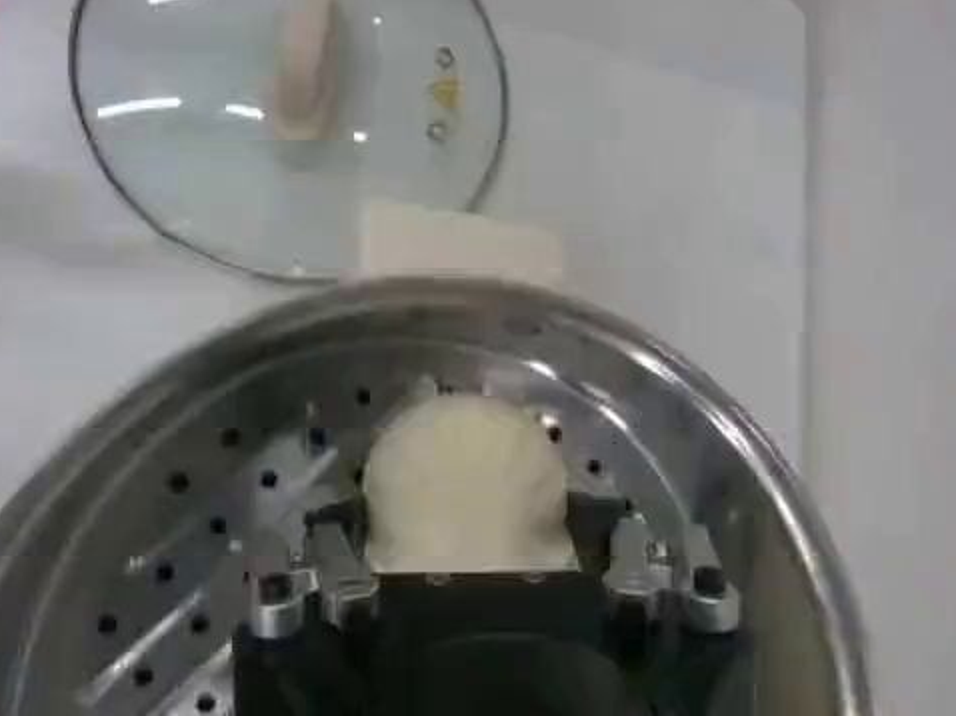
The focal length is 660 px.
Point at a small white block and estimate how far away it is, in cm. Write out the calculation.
Pixel: (455, 241)
Opposite edges: (356, 241), (560, 247)
Apparent span = sqrt((560 - 356)**2 + (247 - 241)**2) = 204 px
Physical span ~ 7.4 cm
Distance = focal length * physical span / apparent span = 660 * 7.4 / 204 = 23.9 cm
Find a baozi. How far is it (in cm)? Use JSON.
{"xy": [465, 481], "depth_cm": 19.4}
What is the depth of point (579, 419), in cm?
27.2
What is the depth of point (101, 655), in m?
0.23
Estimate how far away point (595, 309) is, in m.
0.21
